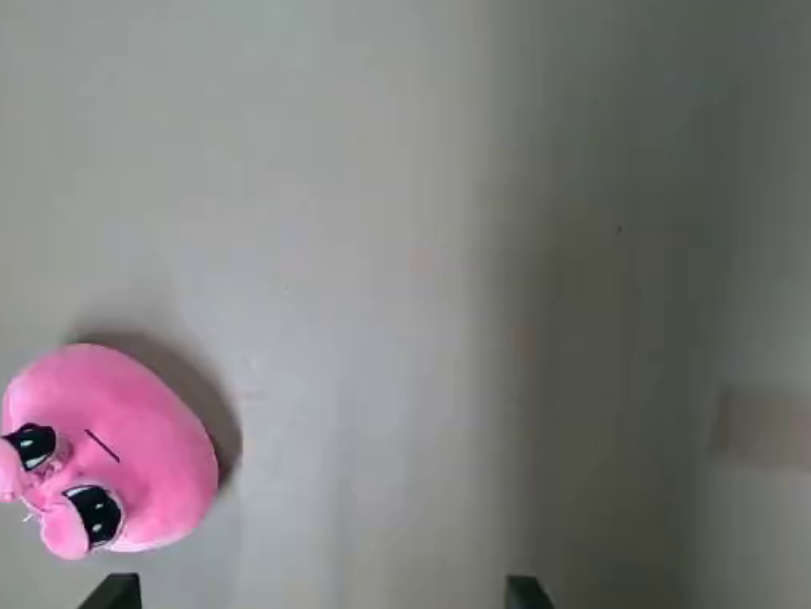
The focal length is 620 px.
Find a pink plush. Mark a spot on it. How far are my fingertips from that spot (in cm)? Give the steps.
Where the fingertips would meet: at (327, 584), depth ≈ 15.6 cm
Pink plush: at (104, 473), depth ≈ 47.0 cm
Ahead = object depth − fingertip depth = 47.0 − 15.6 = 31.4 cm
Right of the fingertips ≈ -18.8 cm
Down from the fingertips ≈ 1.7 cm
Straight-line distance = √(ahead² + right² + down²) = √(31.4² + (-18.8)² + 1.7²) = 36.6 cm
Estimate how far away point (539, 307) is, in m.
0.559
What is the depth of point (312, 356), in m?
0.576
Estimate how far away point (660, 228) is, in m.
0.541
